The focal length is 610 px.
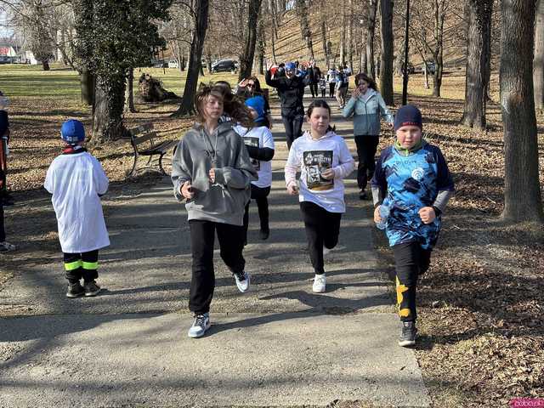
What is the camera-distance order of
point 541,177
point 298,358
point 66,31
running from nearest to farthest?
point 298,358, point 541,177, point 66,31

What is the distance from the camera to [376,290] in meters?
5.41

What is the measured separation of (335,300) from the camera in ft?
17.1

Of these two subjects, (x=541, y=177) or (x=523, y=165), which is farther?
(x=541, y=177)

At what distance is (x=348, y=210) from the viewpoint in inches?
338

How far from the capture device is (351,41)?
59.4m

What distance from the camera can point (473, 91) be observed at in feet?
57.6

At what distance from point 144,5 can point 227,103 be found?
12.7m

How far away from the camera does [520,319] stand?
471 cm

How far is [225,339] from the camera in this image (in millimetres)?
4438

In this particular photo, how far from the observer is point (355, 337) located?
4.42 metres

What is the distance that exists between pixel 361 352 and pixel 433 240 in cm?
92

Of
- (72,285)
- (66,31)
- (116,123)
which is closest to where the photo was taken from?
(72,285)

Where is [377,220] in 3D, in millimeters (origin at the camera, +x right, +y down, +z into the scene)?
(751, 118, 4352)

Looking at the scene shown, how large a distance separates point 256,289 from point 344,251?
1514mm

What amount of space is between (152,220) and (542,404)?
18.7 feet

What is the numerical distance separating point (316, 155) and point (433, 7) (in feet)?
128

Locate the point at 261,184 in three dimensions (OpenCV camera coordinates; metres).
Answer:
(-0.11, -0.22, 6.63)

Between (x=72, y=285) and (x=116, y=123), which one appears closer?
(x=72, y=285)

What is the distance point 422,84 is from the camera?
5622 cm

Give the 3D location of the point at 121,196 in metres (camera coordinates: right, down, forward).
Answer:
(-2.40, -0.11, 9.73)

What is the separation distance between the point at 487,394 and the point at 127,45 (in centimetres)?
1442
